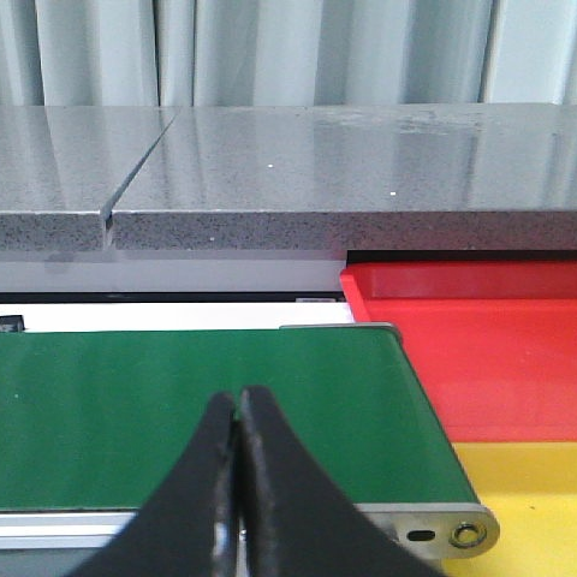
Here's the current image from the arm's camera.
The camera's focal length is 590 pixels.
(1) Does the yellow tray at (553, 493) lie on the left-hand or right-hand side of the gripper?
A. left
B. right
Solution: B.
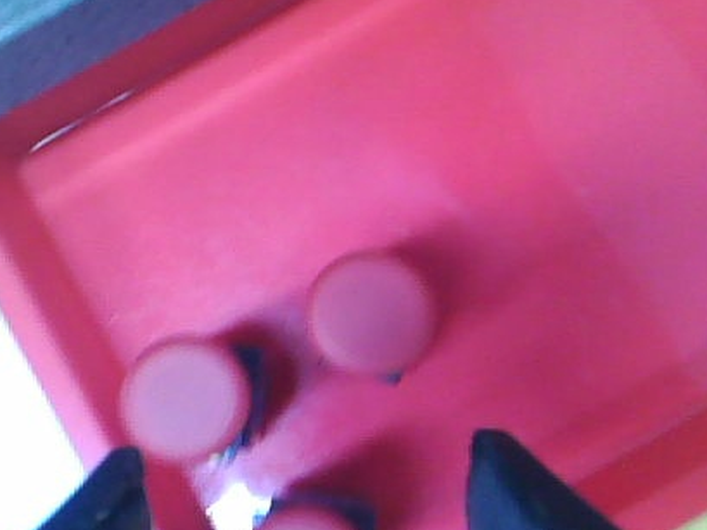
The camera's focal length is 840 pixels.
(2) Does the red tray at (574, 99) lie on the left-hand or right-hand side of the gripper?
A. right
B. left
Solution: A.
